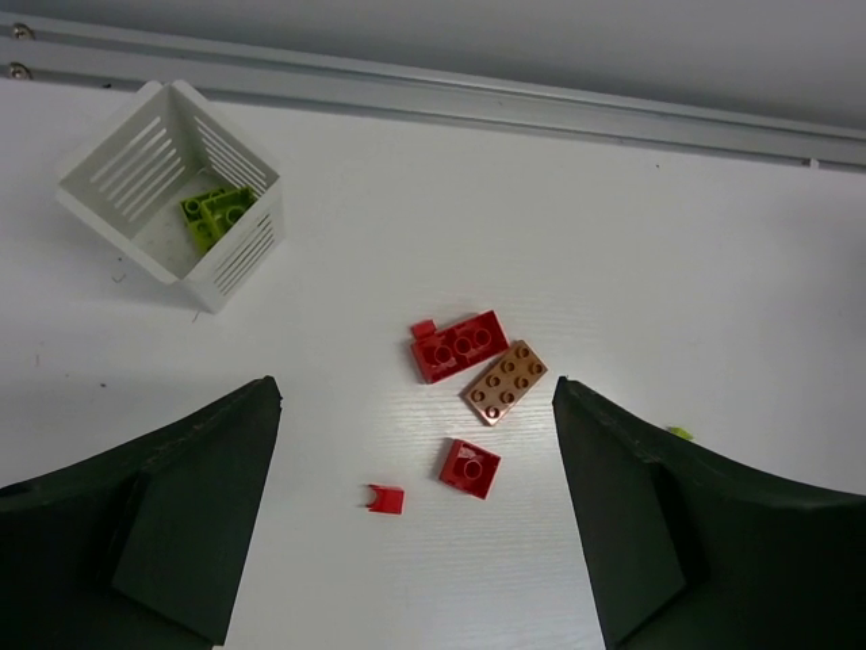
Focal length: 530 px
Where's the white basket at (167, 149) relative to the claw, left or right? left
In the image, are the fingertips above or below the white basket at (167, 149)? Below
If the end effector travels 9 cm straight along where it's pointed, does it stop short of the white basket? Yep
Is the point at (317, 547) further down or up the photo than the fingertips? Down
